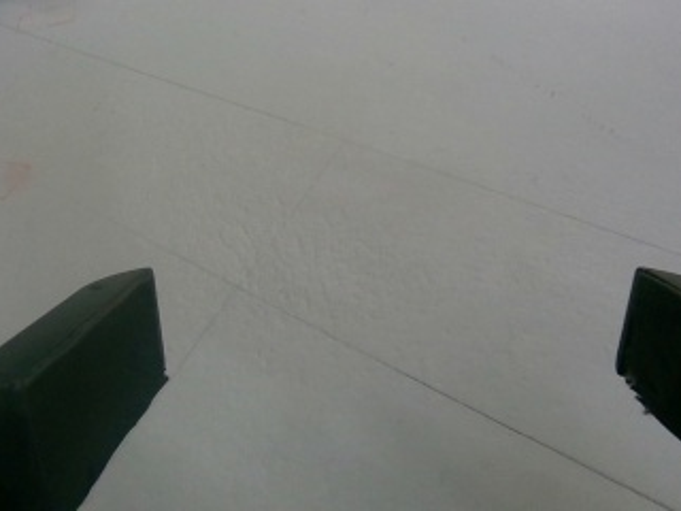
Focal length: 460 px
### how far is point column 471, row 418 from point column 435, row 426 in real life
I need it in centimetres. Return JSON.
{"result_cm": 1.3}

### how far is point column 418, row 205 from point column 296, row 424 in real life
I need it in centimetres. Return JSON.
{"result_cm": 10.7}

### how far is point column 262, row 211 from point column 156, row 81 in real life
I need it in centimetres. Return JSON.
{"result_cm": 12.7}

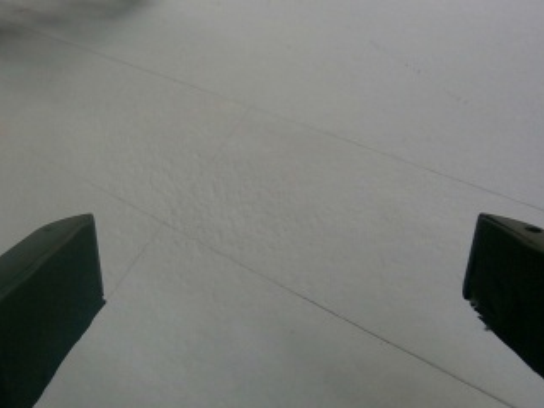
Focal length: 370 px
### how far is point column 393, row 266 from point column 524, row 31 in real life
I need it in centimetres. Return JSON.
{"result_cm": 19.6}

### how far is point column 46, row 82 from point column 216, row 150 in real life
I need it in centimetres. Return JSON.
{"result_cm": 14.9}

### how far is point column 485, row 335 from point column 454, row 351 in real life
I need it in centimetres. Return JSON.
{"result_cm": 1.5}

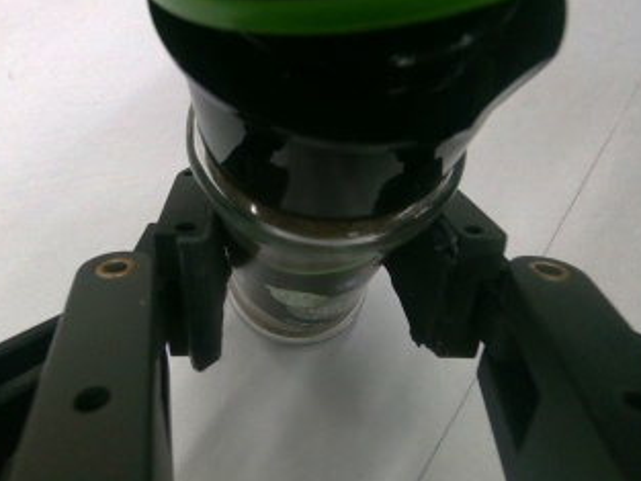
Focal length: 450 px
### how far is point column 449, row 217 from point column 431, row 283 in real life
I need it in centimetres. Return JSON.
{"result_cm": 1.0}

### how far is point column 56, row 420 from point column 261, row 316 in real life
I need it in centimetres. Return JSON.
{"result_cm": 7.0}

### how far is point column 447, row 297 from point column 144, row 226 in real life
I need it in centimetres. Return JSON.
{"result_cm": 10.8}

